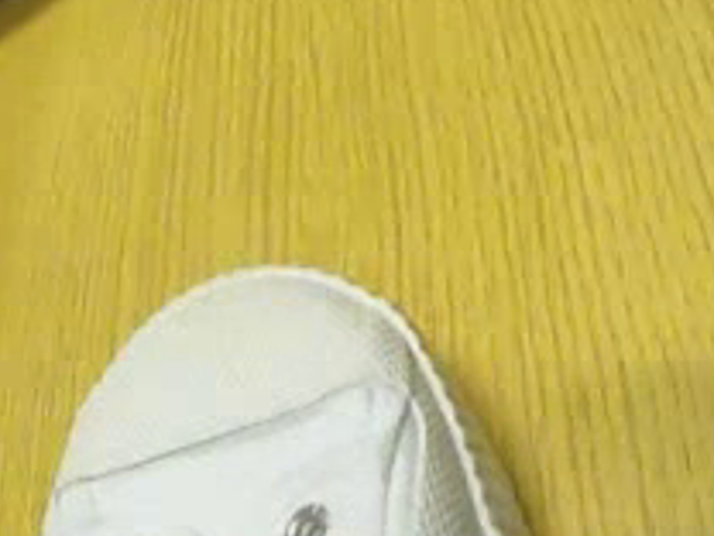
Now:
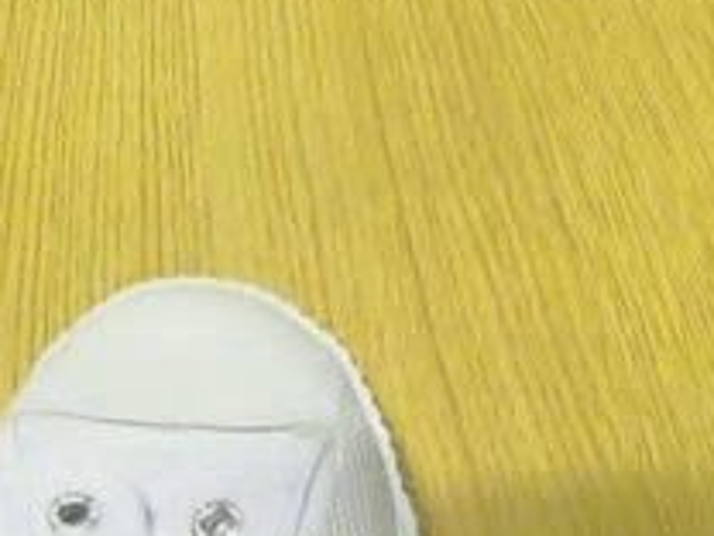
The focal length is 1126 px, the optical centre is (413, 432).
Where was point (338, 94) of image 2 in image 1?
out of view
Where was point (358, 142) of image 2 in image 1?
out of view
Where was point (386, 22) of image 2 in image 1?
out of view
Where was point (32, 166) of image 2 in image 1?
out of view
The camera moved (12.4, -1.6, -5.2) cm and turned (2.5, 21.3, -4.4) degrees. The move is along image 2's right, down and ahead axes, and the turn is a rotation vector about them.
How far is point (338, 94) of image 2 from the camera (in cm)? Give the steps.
In image 1: out of view, so can't triangulate
Estimated depth ≈ 29.7 cm
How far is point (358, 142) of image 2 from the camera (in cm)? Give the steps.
In image 1: out of view, so can't triangulate
Estimated depth ≈ 28.8 cm
